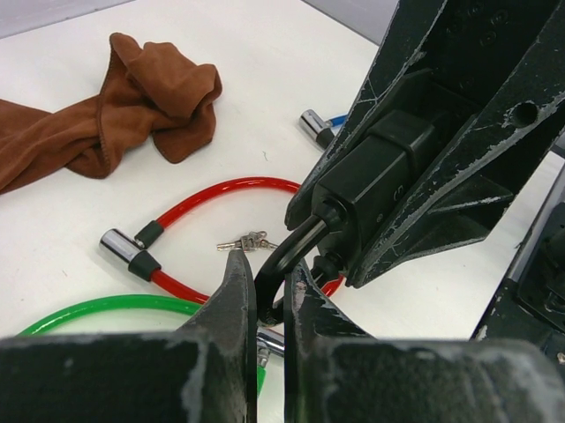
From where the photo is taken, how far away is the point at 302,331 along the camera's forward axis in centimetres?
7.4

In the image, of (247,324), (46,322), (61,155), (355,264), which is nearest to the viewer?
(247,324)

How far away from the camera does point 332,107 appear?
1.850 feet

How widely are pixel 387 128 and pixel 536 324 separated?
38.4 centimetres

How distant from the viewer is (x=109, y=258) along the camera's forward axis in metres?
0.37

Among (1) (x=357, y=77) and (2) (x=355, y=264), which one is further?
(1) (x=357, y=77)

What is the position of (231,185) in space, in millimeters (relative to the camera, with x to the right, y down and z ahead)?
(-58, -30, 436)

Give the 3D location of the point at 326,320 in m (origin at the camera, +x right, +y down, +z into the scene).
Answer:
(0.009, 0.024, 0.083)

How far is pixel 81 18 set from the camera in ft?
1.95

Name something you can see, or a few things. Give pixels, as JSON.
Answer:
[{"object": "red cable lock", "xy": [197, 198]}, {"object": "black cable", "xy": [289, 251]}]

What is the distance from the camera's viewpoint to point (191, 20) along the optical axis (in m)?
0.64

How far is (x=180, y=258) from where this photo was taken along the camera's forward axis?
381 millimetres

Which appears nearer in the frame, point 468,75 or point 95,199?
point 468,75

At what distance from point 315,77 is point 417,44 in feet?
1.57

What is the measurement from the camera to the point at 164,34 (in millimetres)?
603

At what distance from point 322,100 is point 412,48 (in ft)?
1.43

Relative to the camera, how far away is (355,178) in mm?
132

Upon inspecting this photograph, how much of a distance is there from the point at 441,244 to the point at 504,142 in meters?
0.05
